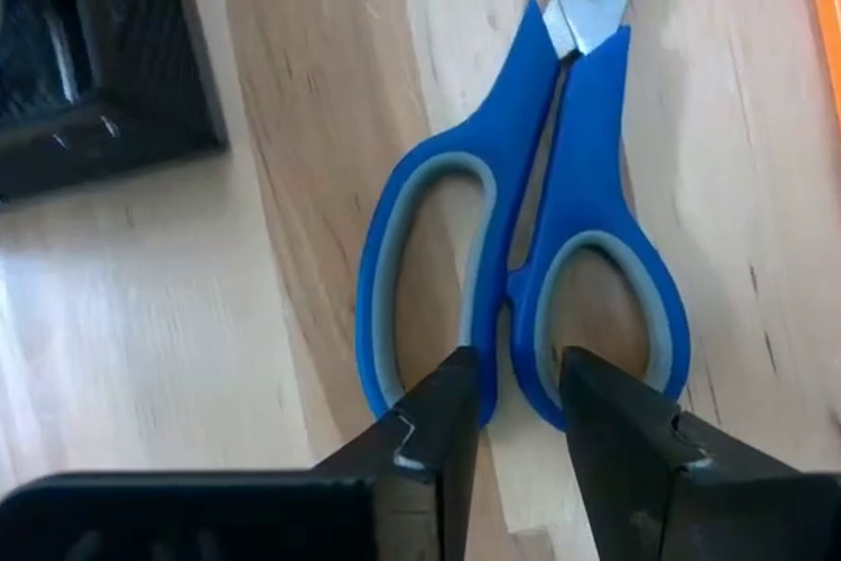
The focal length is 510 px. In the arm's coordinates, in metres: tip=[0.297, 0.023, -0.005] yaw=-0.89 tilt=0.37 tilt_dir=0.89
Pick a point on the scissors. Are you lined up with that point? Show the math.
Scissors: pixel (580, 184)
Spot straight below the gripper: (529, 372)
Error right in the picture: about 0.011 m
Error up in the picture: about 0.041 m
Picture right, in the arm's axes = (cos(yaw), sin(yaw)) = (cos(-0.89), sin(-0.89)) = (0.629, -0.777)
Picture up, in the arm's axes = (-sin(yaw), cos(yaw)) = (0.777, 0.629)
Move = error right * picture right + error up * picture up = 0.011 * (0.629, -0.777) + 0.041 * (0.777, 0.629) = (0.039, 0.017) m
New position = tip + move = (0.297, 0.023) + (0.039, 0.017) = (0.336, 0.040) m
Length of the move = sqrt(0.039^2 + 0.017^2) = 0.043 m
Lined up (within 0.02 m)? 0.043 >= 0.02, so no
